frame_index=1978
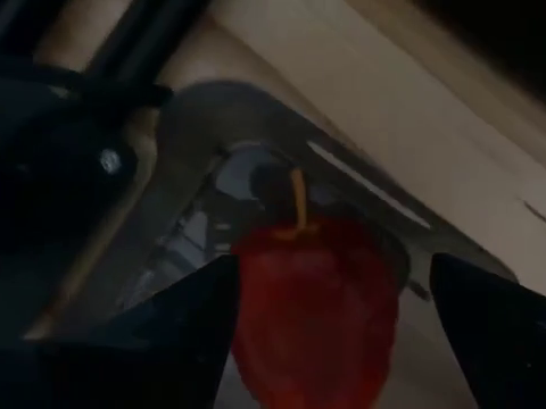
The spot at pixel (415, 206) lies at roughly 20 cm from the camera.
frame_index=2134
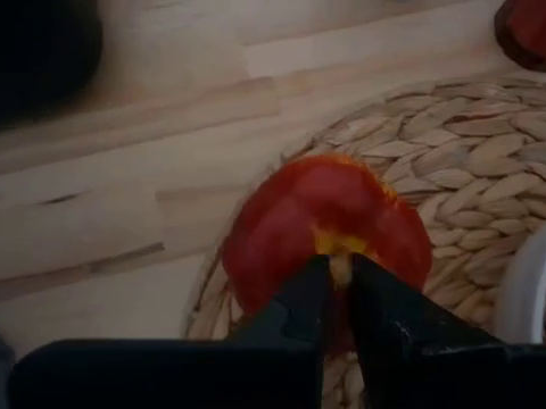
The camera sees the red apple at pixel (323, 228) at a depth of 12 cm.
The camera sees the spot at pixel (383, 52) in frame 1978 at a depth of 19 cm.
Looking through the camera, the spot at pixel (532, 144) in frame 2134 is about 21 cm away.
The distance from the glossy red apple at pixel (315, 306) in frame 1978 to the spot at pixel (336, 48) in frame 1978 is 14 cm.
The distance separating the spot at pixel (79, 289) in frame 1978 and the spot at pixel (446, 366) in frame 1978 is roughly 21 cm.
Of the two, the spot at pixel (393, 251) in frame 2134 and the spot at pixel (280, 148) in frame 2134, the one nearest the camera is the spot at pixel (393, 251) in frame 2134.
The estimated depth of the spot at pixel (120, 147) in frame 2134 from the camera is 22 cm.
